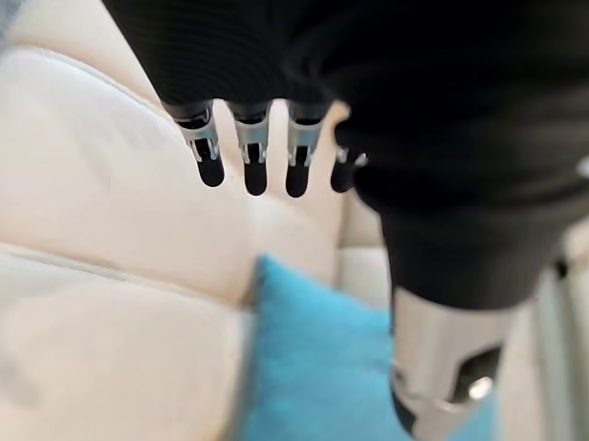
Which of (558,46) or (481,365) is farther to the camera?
(481,365)

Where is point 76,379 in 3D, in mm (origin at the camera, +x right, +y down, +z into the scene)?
(-168, 123, 227)

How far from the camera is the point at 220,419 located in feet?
1.073

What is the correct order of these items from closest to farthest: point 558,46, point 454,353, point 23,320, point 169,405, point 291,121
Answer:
point 558,46, point 454,353, point 291,121, point 23,320, point 169,405

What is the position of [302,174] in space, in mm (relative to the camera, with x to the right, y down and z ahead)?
(5, -27, 178)

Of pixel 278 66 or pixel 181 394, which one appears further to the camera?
pixel 181 394

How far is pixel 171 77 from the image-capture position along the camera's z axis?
86 millimetres

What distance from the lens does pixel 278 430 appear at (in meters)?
0.316

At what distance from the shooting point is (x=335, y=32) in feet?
0.184

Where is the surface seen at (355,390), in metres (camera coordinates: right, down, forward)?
(0.071, 0.199, 0.336)

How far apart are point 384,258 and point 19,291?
0.537 m

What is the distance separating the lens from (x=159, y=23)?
0.069 m

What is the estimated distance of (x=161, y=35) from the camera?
0.238ft

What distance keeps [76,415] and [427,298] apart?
28.6 centimetres

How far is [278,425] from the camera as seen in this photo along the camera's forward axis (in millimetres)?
318

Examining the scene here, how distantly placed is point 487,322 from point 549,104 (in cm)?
4.0

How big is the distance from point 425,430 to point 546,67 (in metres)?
0.083

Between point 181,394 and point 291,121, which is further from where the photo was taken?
point 181,394

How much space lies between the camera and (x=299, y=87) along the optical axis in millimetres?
85

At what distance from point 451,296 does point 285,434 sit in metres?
0.337

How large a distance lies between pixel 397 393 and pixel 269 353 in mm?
306

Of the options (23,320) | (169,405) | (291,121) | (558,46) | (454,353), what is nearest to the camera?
(558,46)

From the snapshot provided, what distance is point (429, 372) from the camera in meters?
0.068
